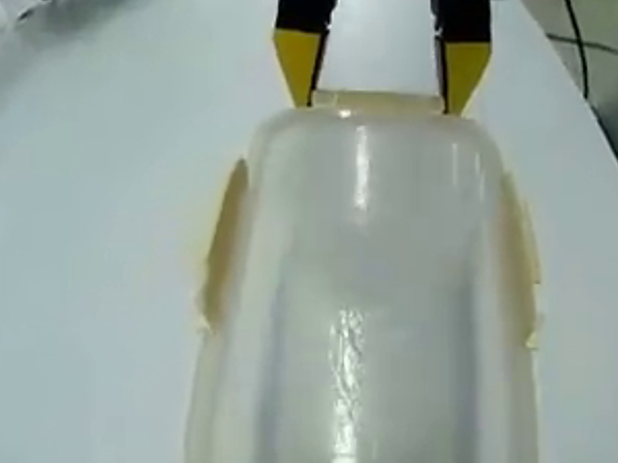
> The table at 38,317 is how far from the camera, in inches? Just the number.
10.5
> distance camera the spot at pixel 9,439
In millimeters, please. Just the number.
218
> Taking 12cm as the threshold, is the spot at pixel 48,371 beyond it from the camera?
yes
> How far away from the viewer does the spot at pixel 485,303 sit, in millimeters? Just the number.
183
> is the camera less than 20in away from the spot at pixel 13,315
yes
